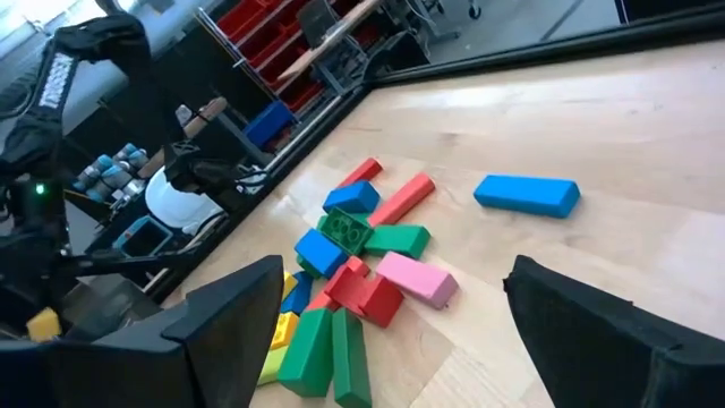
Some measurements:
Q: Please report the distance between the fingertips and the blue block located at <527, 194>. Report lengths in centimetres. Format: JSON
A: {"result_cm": 19.2}
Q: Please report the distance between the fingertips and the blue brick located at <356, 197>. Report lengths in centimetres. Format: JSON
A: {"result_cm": 29.7}
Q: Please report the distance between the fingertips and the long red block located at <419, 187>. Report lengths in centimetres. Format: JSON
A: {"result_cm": 26.6}
